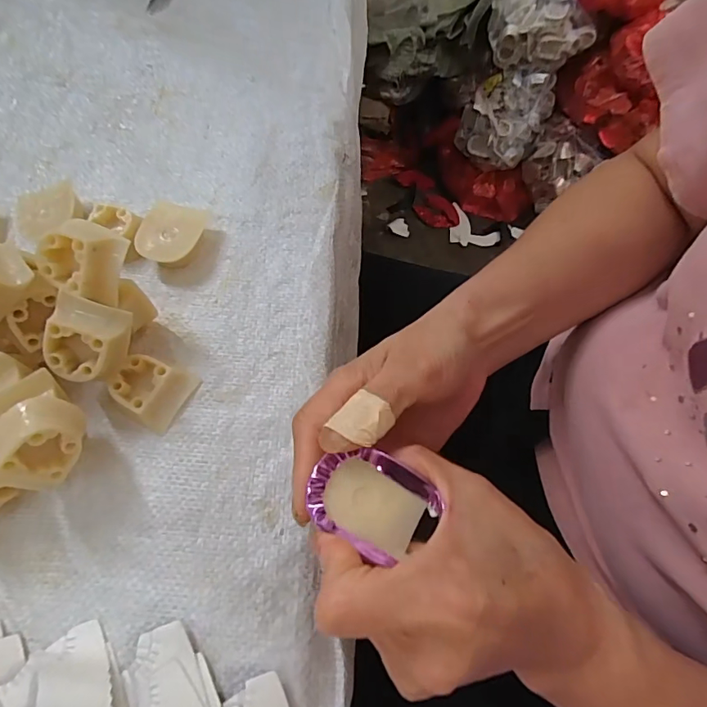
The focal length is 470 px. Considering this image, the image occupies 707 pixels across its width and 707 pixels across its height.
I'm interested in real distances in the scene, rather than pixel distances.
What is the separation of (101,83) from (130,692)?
0.41 meters

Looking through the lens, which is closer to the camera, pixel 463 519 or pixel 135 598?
pixel 463 519

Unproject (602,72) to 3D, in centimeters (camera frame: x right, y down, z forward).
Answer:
(51.7, -58.3, 97.0)

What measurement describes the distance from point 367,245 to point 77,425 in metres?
0.98

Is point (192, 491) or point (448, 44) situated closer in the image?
point (192, 491)

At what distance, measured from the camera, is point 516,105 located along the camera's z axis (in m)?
1.03

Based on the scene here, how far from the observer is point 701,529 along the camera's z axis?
20.2 cm

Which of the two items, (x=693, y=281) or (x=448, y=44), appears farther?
(x=448, y=44)

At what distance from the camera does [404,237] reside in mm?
1164

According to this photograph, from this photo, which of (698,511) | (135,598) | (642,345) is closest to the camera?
(698,511)

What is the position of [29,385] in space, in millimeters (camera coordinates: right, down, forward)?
(-159, 16, 229)

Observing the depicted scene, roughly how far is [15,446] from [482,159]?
1102 millimetres

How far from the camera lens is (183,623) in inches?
8.90

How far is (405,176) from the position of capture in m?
1.22

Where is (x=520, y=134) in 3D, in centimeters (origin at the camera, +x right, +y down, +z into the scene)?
(37.8, -49.7, 106.2)

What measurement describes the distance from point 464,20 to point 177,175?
0.98 m

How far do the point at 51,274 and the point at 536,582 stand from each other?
264 mm

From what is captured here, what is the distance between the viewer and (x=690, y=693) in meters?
0.18

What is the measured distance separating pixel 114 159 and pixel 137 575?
0.28 meters

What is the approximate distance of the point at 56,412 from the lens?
224 mm

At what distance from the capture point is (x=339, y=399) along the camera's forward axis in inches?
8.38

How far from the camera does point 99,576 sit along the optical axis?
9.34 inches

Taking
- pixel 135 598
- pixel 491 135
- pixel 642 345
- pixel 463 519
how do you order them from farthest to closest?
pixel 491 135, pixel 642 345, pixel 135 598, pixel 463 519
